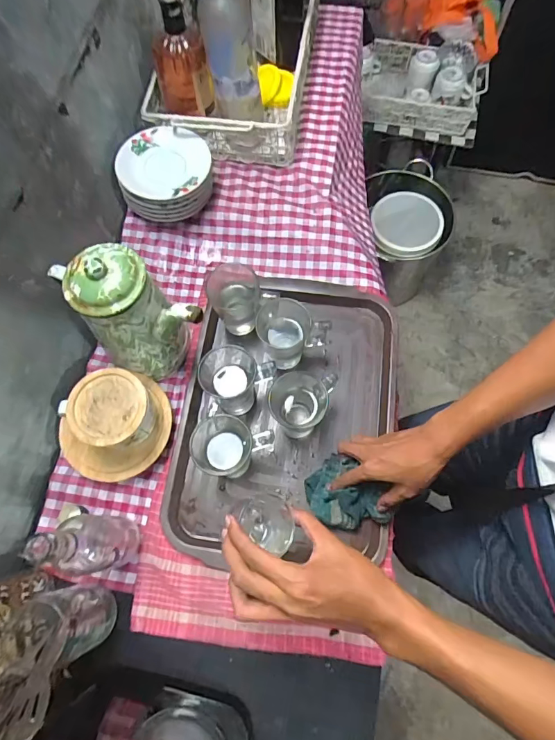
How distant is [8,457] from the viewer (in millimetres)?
540

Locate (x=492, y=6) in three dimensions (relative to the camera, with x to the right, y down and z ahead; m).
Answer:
(0.657, -1.108, 1.274)

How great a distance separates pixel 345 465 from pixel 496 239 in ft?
4.787

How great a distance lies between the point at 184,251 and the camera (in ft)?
2.352

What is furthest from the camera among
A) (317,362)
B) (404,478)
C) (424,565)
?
(424,565)

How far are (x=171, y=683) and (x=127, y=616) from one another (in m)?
0.096

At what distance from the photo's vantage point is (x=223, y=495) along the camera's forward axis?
0.595 meters

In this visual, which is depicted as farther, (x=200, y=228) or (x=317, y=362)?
(x=200, y=228)

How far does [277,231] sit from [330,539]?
50.7 centimetres

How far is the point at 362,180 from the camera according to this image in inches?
33.77

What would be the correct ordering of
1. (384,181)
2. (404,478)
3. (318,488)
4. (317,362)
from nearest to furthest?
(404,478), (318,488), (317,362), (384,181)

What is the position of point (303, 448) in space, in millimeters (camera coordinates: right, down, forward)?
(38, 115, 608)

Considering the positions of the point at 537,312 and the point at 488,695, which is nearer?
the point at 488,695

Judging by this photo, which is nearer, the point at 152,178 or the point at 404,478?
the point at 404,478

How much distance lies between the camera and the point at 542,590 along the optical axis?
1.392 feet

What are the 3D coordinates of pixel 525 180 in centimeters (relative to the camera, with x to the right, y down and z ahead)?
(103.9, -79.2, 175.0)

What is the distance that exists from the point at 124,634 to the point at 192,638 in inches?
3.45

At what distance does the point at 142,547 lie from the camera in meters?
0.570

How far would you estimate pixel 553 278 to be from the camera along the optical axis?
60.73 inches

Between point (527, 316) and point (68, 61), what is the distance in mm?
1514

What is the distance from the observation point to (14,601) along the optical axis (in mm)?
493

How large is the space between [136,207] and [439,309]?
1.160 m

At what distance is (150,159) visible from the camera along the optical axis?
66.8 centimetres
